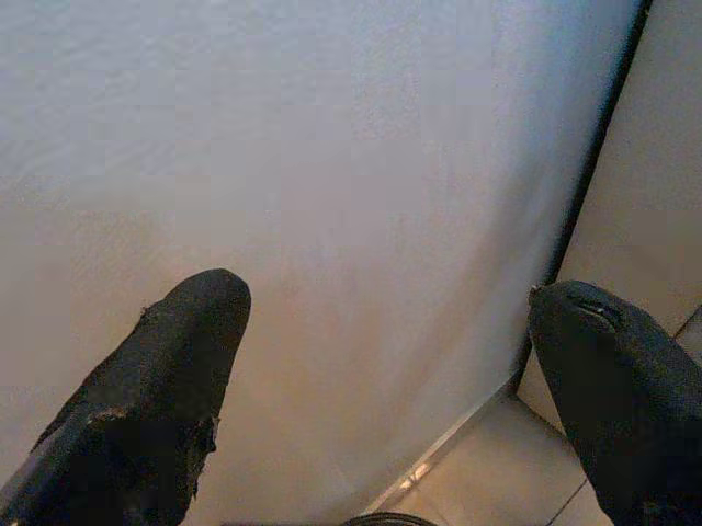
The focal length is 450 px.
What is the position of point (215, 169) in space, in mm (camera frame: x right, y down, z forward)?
(-58, -39, 183)

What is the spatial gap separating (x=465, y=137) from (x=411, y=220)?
67mm

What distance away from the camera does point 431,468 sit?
0.801m

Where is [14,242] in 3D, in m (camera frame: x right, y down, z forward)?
(-0.113, -0.007, 0.147)

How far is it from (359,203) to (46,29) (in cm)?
16.8

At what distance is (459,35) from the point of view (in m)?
0.244

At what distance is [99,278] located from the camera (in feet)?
0.565

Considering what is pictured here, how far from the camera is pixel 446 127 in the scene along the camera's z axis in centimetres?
28.2

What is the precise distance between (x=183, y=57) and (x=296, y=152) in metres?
0.068

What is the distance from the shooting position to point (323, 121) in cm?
21.1

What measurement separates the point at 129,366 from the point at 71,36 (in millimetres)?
116

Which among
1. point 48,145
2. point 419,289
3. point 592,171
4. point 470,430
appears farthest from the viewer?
point 470,430

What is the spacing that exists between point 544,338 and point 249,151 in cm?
14.4

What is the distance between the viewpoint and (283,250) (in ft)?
0.784

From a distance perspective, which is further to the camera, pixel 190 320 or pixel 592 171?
pixel 592 171

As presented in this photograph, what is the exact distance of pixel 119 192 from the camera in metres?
0.161

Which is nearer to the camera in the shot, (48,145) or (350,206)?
(48,145)

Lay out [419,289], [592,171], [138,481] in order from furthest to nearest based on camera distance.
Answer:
[592,171], [419,289], [138,481]

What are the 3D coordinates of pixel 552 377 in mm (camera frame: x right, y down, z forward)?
(41, 24, 92)

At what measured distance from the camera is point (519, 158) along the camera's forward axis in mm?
371

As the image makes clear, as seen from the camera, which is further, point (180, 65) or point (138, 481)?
point (180, 65)

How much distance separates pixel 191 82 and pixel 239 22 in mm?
28

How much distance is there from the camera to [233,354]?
0.092 meters
